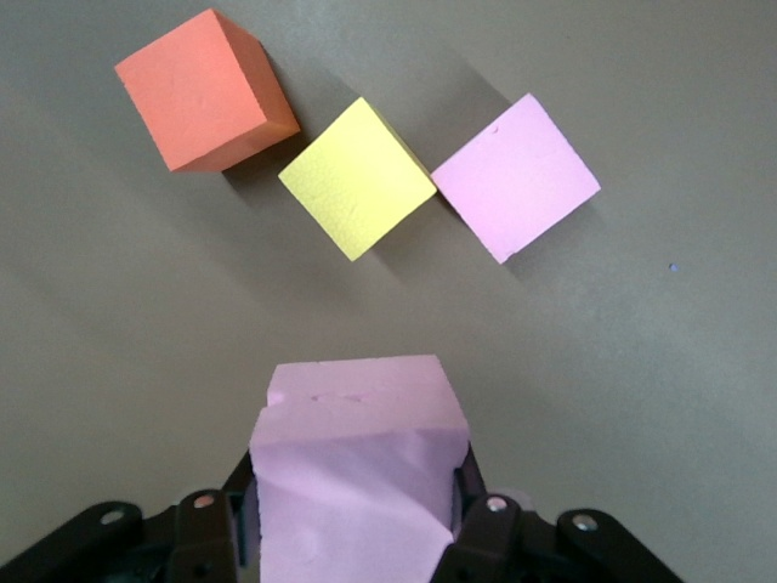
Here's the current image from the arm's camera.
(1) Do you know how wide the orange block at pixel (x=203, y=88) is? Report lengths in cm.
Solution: Probably around 7.9 centimeters.
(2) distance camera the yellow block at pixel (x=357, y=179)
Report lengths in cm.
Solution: Somewhere near 24.1 centimeters.
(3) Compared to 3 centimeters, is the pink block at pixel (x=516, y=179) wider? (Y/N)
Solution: Y
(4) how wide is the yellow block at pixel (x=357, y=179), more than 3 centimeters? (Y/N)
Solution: Y
